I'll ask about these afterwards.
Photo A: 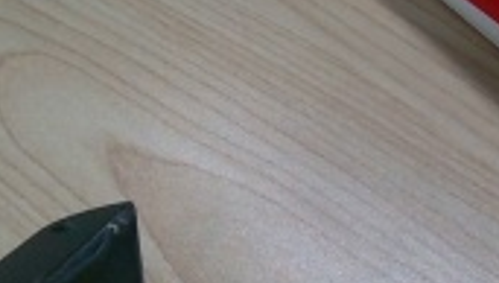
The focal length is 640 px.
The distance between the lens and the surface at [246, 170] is 0.136 m.
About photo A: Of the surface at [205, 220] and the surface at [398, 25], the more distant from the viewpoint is the surface at [398, 25].
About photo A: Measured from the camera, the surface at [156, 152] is 0.143 m away.
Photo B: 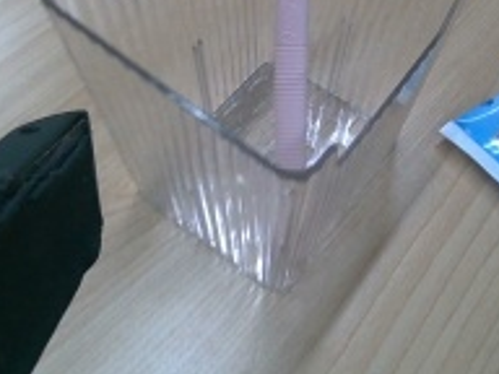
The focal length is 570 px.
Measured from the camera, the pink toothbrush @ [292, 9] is 0.196 m away.
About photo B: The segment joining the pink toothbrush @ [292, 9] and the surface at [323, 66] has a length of 0.074 m.
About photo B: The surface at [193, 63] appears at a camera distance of 0.232 m.
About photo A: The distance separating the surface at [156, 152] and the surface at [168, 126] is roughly 0.007 m.
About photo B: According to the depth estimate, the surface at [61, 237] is 0.089 m from the camera.
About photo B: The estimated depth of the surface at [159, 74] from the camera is 0.216 m.
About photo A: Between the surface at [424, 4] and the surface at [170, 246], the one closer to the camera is the surface at [170, 246].
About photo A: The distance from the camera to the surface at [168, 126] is 0.147 m.
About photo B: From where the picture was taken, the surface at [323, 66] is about 0.266 m away.
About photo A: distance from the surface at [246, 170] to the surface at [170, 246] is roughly 0.022 m
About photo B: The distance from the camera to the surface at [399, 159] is 0.259 m.
